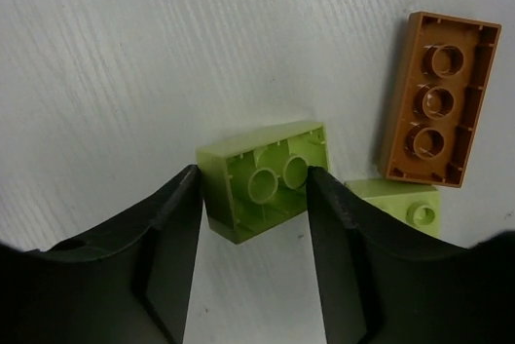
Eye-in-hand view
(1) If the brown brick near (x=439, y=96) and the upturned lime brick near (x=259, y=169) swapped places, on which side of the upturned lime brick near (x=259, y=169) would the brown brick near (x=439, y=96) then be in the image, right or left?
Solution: left
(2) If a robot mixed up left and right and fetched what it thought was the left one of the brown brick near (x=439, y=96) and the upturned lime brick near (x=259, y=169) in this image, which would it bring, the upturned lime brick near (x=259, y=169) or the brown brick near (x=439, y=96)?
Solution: the brown brick
